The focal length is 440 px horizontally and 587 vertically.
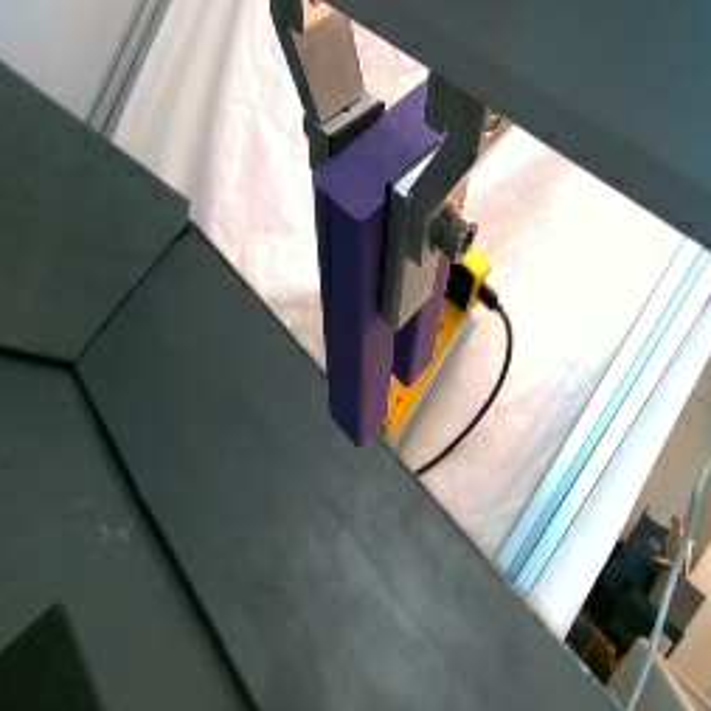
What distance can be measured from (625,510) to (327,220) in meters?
0.426

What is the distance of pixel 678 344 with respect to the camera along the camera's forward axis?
0.414m

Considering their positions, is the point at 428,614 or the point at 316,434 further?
the point at 316,434

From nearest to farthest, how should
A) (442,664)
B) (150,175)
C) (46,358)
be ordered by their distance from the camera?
(442,664) → (46,358) → (150,175)

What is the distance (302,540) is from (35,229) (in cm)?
34.6

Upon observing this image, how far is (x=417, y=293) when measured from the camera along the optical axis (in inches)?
5.39

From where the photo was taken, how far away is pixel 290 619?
337mm

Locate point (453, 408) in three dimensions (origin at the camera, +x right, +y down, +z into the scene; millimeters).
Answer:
(115, 47, 519)

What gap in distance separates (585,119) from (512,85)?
0.013 meters

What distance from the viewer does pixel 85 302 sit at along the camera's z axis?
46.3cm

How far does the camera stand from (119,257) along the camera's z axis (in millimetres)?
503

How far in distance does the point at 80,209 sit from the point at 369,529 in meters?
0.395

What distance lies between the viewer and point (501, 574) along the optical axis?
38.3 cm

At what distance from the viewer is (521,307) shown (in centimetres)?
50.4

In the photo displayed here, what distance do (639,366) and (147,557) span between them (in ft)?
1.508

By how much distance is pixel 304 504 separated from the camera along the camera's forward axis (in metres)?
0.392

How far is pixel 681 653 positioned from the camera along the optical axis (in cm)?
342.1

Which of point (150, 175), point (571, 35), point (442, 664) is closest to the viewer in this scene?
point (571, 35)

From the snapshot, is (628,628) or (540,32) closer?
(540,32)

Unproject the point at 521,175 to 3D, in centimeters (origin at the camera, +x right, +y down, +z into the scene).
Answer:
(19.6, -16.0, 52.3)

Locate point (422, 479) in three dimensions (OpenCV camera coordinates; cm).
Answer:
(7.9, 10.9, 51.6)

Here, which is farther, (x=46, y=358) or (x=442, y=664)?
(x=46, y=358)

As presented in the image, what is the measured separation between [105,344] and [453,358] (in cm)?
39.3
